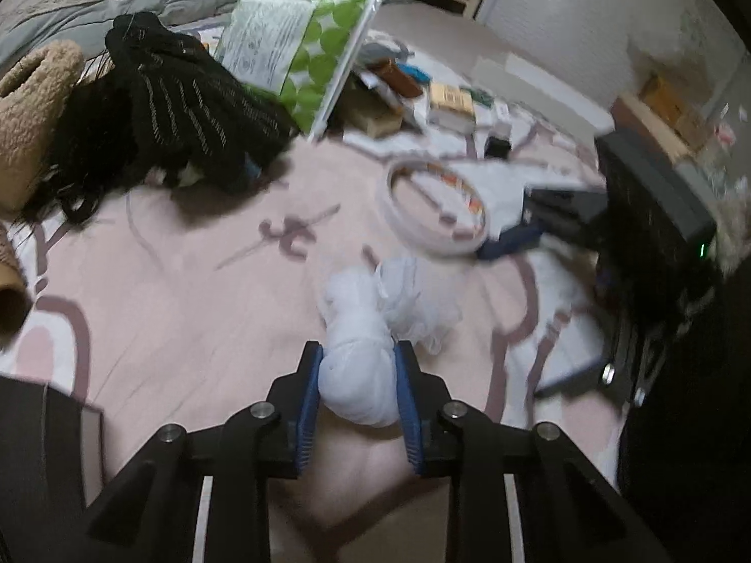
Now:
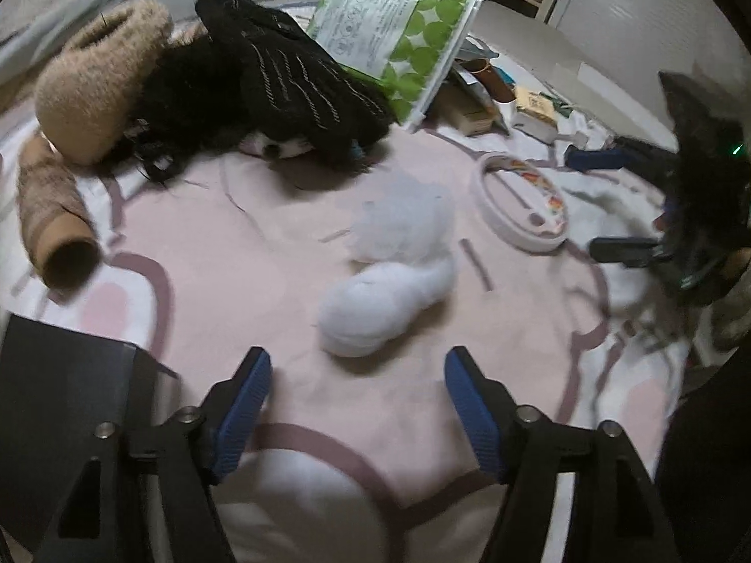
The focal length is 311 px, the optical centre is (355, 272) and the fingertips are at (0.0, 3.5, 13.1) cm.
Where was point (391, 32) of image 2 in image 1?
[289, 44]
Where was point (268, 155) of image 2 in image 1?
[169, 185]
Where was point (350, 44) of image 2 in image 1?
[252, 61]
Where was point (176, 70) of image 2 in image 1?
[80, 111]
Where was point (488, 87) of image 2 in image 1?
[394, 87]
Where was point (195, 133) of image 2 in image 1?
[104, 170]
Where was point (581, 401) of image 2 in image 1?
[511, 400]
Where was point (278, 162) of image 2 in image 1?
[178, 191]
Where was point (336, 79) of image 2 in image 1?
[230, 101]
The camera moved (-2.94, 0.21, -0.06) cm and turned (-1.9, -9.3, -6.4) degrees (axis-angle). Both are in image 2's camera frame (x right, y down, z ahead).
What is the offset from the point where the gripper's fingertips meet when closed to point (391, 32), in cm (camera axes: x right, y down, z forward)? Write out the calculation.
In image 1: (289, 44)
Lens distortion: too large to triangulate
Estimated depth ≈ 19.6 cm
Right of the camera ≈ 2.9 cm
Down from the camera ≈ -19.5 cm
Offset = (right, down, depth) − fingertips = (2.9, -19.5, 19.6) − (0.0, 3.5, 13.1) = (2.9, -23.0, 6.5) cm
Between the fingers? no
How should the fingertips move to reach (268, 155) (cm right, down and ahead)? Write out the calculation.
In image 1: (169, 185)
Lens distortion: too large to triangulate
Estimated depth ≈ 18.9 cm
Right of the camera ≈ -5.7 cm
Down from the camera ≈ -7.7 cm
Offset = (right, down, depth) − fingertips = (-5.7, -7.7, 18.9) − (0.0, 3.5, 13.1) = (-5.7, -11.2, 5.8) cm
Between the fingers? no
